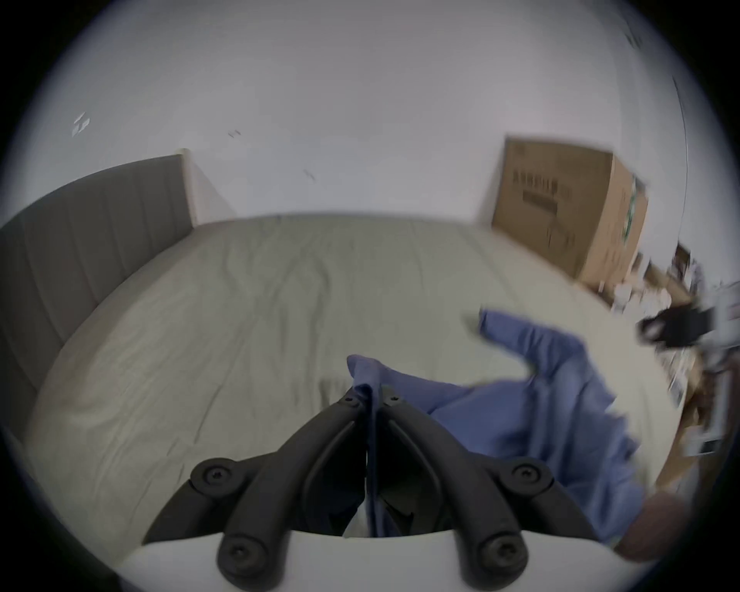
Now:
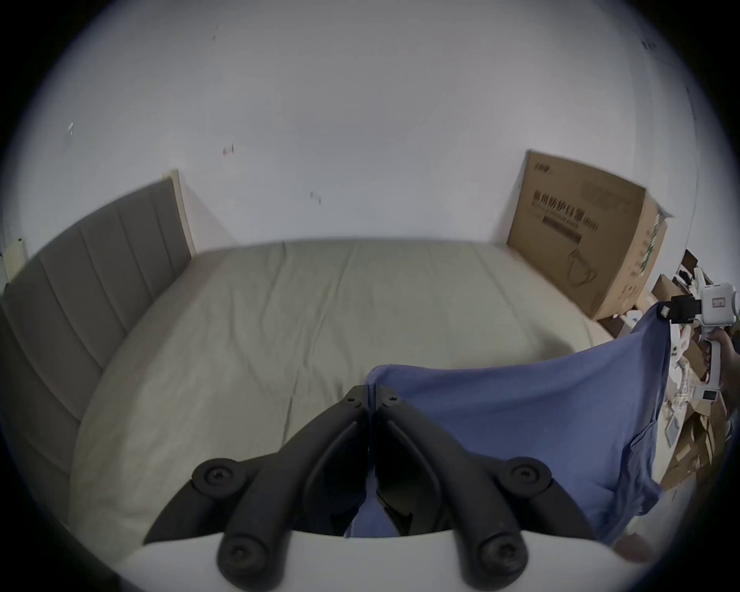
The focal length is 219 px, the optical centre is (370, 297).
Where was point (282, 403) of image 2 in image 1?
[257, 306]
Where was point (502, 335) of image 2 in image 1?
[477, 273]
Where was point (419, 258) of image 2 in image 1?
[402, 224]
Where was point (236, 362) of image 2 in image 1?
[223, 283]
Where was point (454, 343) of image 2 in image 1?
[427, 273]
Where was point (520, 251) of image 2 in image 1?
[505, 228]
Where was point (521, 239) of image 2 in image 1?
[504, 218]
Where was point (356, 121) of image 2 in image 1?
[347, 109]
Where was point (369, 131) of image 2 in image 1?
[358, 117]
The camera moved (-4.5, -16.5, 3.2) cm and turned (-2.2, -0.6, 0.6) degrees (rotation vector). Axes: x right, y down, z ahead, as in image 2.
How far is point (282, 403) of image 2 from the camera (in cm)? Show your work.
In image 1: (257, 306)
Lens distortion: too large to triangulate
Depth ≈ 30.6 cm
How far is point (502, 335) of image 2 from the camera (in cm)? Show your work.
In image 1: (477, 273)
Lens distortion: too large to triangulate
Depth ≈ 44.5 cm
